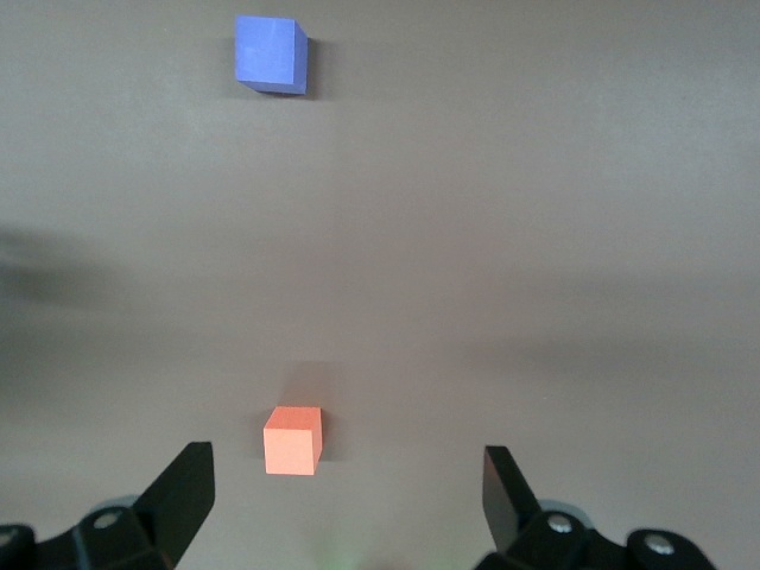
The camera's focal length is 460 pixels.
**Question:** Taking the blue block seen at (270, 44) as the starting point, is the orange block seen at (293, 428) up or down in the frame?
**Answer:** Down

**Question:** Considering the gripper fingers open to 20 centimetres, is the orange block seen at (293, 428) too wide to fit between them?
**Answer:** Nope

